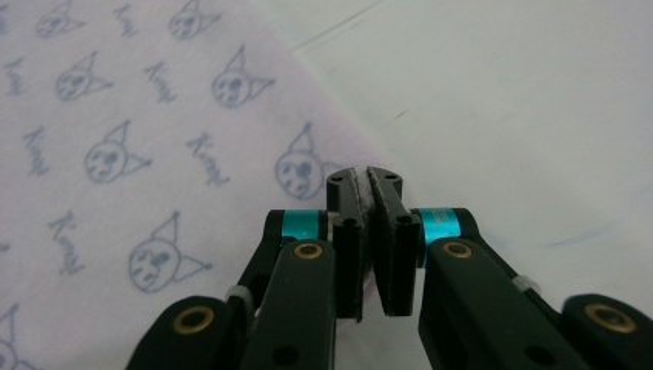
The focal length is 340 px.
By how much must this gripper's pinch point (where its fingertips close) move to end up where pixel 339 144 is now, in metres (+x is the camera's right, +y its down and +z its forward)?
(-0.004, -0.023, 0.008)

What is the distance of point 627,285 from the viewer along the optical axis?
0.101 m

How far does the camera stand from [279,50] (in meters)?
0.158

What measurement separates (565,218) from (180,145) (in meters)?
0.145

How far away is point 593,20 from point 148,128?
20.1 cm

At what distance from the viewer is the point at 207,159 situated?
0.129 meters

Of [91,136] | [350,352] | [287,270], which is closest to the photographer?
[287,270]

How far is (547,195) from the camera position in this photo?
11.6 centimetres

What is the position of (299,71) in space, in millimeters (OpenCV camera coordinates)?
(-12, -52, 152)

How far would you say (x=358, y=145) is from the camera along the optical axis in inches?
4.69

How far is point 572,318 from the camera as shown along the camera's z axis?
0.056m

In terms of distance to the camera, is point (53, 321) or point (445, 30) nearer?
point (53, 321)

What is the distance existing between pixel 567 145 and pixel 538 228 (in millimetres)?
36

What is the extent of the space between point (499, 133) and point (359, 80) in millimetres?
61

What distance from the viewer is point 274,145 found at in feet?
0.416

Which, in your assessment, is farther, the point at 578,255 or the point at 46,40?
the point at 46,40

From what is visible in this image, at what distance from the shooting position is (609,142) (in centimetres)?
12.2

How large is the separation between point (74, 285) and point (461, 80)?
0.528 ft

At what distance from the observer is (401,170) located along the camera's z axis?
4.94 inches

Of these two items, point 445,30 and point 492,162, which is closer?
point 492,162

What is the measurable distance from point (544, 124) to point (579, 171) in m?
0.022

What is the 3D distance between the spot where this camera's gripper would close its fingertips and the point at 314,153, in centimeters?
2.5

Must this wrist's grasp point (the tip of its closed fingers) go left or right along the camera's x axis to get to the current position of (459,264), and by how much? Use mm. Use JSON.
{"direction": "right", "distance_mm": 18}

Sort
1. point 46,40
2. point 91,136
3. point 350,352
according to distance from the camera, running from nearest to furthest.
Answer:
point 350,352 < point 91,136 < point 46,40

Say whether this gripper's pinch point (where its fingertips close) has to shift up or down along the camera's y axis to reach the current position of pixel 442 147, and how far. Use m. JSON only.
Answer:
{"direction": "up", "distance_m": 0.023}

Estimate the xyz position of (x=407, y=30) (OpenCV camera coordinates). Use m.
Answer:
(0.038, -0.072, 0.155)

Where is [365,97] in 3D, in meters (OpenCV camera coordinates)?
(0.017, -0.037, 0.141)
